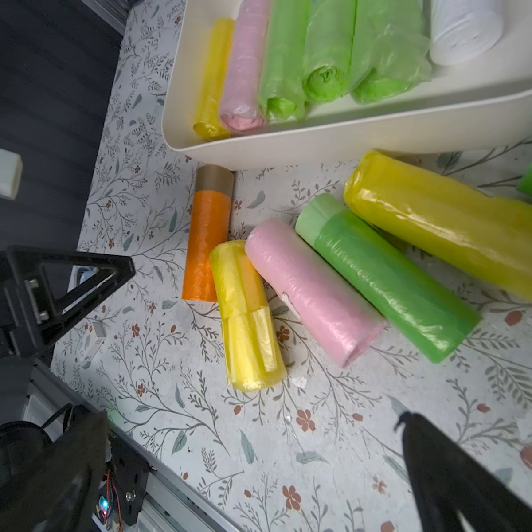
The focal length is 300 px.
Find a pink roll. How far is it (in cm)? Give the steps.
Position in the image: (339, 318)
Opposite edges: (290, 308), (331, 267)
Size in pixels = √((331 - 290)² + (308 - 267)²) = 58 px
True size ≈ 4.6 cm
Depth = focal length · true size / size in pixels = 300 · 4.6 / 58 = 23.8 cm
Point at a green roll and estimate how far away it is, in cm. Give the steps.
Position in the image: (434, 318)
Opposite edges: (303, 211), (461, 343)
Size in pixels = √((461 - 303)² + (343 - 211)²) = 206 px
True size ≈ 14.3 cm
Depth = focal length · true size / size in pixels = 300 · 14.3 / 206 = 20.8 cm
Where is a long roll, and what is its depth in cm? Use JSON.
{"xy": [531, 252], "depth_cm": 16.9}
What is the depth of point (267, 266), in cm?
26.8
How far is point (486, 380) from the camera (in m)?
0.205
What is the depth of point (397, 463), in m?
0.226
